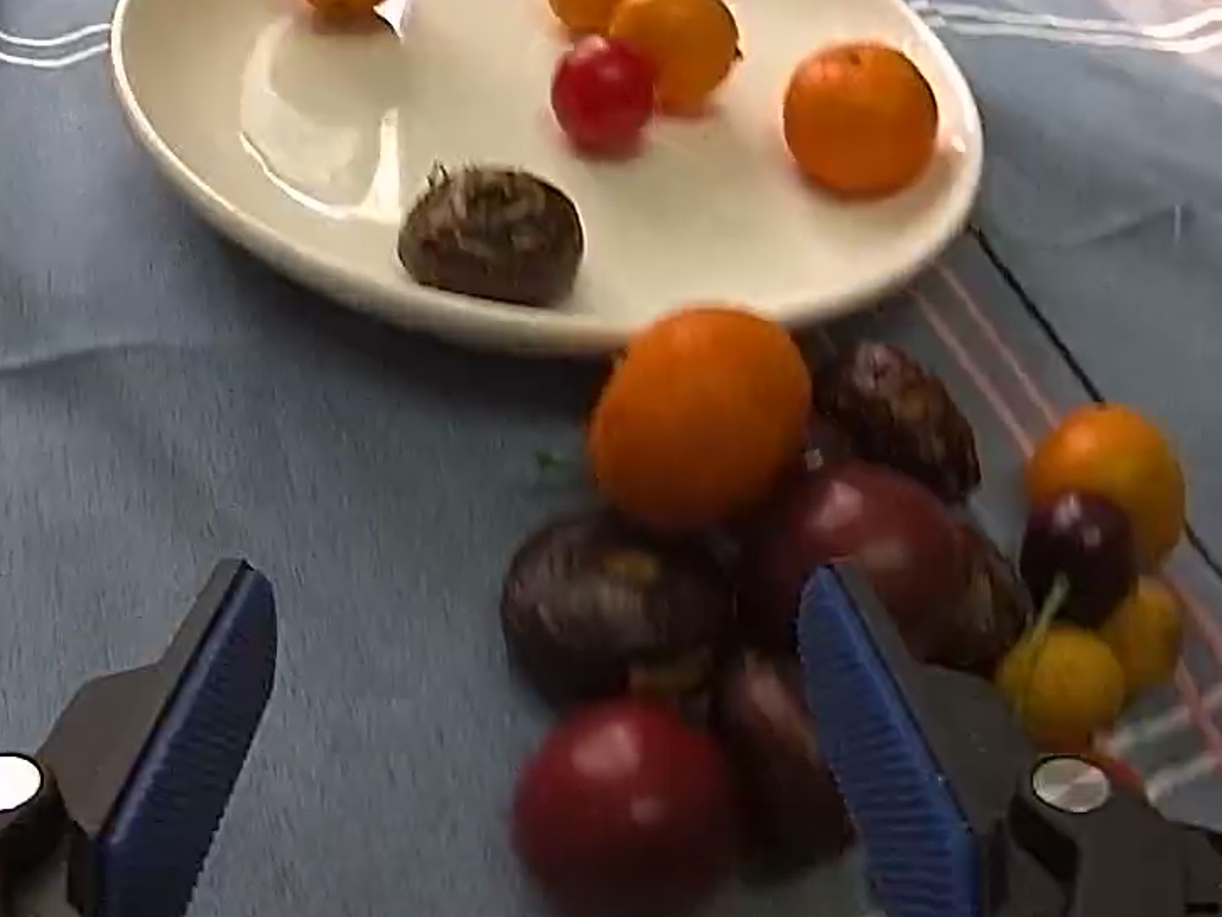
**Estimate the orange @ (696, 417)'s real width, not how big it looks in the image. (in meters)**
Around 0.037 m, I'd say.

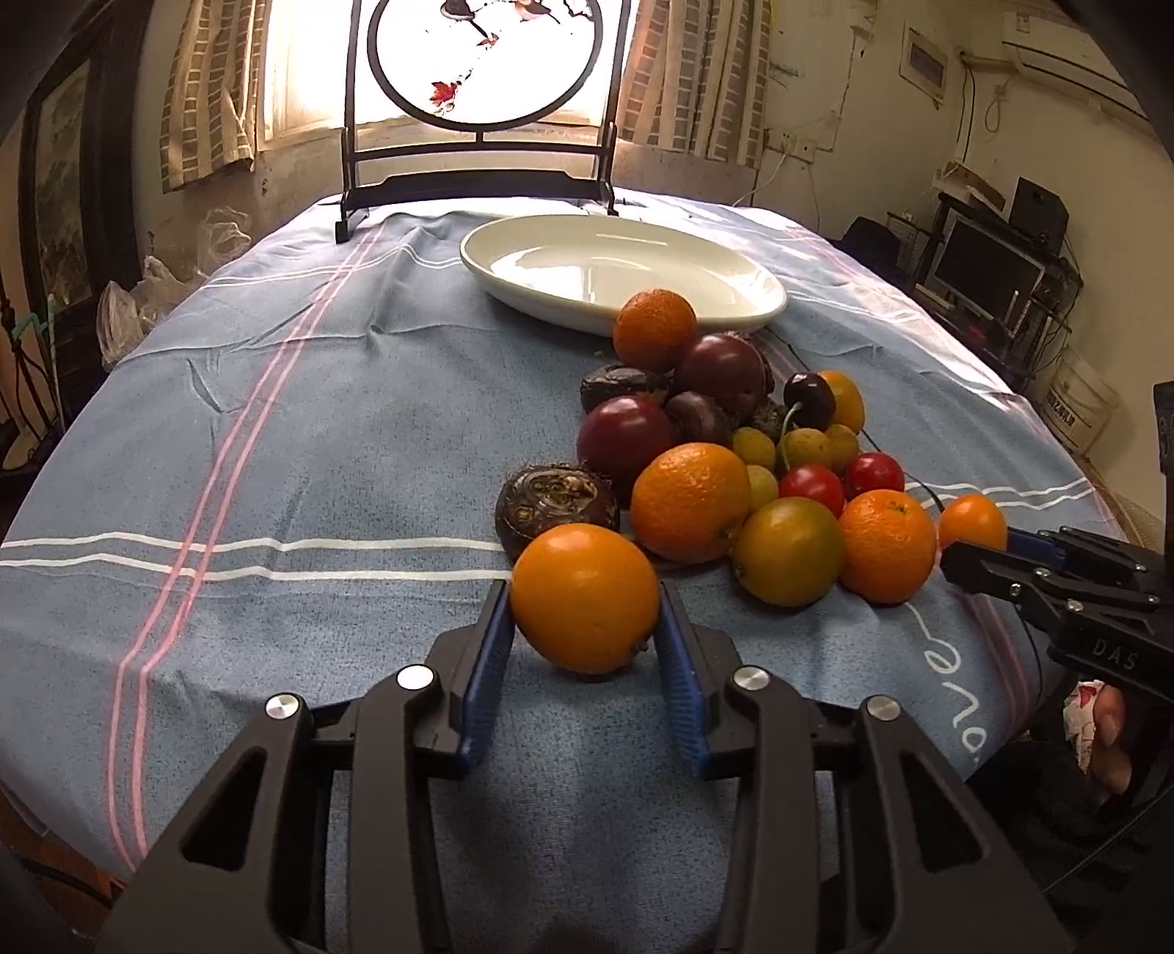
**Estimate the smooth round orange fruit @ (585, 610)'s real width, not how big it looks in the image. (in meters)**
Around 0.037 m, I'd say.

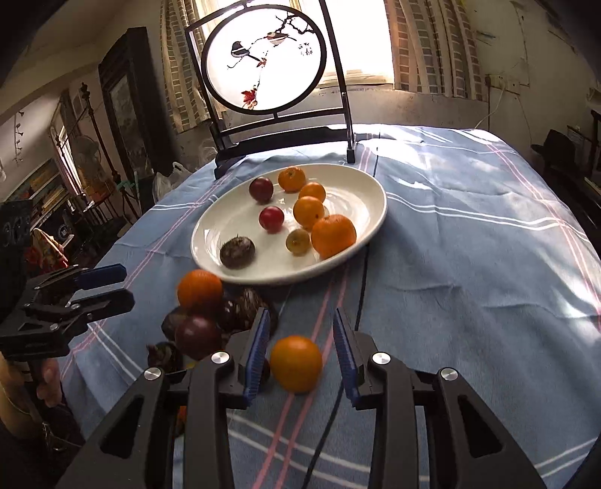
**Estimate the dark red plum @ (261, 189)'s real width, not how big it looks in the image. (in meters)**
Around 0.039 m, I'd say.

